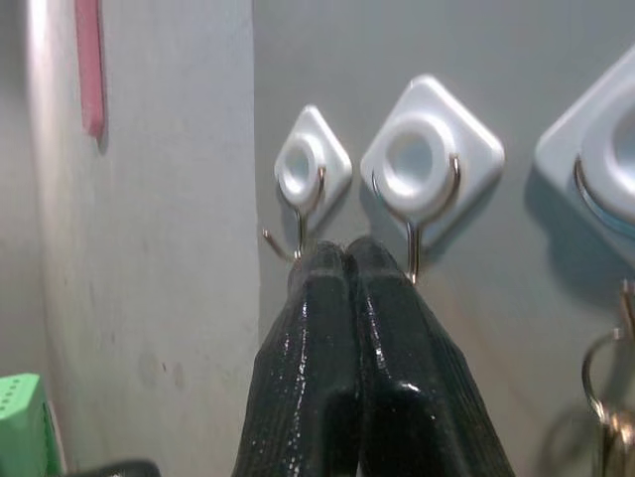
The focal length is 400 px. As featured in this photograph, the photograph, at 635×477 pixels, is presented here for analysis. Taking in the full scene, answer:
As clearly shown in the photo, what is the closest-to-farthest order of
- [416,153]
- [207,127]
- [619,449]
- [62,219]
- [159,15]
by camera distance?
[619,449] → [416,153] → [207,127] → [159,15] → [62,219]

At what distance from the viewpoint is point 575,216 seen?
9.2cm

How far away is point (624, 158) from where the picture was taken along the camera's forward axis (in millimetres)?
80

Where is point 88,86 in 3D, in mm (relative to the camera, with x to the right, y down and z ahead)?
(-307, -196, 529)

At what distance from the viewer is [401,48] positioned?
12.8 centimetres

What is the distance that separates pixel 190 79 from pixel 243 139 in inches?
3.80

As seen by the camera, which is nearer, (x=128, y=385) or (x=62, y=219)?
(x=128, y=385)

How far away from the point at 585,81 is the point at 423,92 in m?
0.044

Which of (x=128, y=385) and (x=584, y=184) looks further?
(x=128, y=385)

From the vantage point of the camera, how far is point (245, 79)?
217mm

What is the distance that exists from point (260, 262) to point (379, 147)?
0.361 feet

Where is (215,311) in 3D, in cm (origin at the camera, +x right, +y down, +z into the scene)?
(-7.2, 5.4, 27.7)

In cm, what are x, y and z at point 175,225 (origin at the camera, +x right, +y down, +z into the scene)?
(-12.1, -0.8, 33.6)

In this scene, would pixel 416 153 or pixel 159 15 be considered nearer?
pixel 416 153

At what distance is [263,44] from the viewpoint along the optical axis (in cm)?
20.0

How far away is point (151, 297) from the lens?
0.412 metres

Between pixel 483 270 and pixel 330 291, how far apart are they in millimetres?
60

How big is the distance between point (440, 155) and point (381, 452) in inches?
3.20

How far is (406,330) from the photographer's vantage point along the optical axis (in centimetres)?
6.5

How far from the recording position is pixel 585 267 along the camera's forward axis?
9.1 centimetres

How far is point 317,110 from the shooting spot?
6.53 inches

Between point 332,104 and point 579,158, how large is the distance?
0.094 meters

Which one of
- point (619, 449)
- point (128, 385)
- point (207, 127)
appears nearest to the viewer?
point (619, 449)
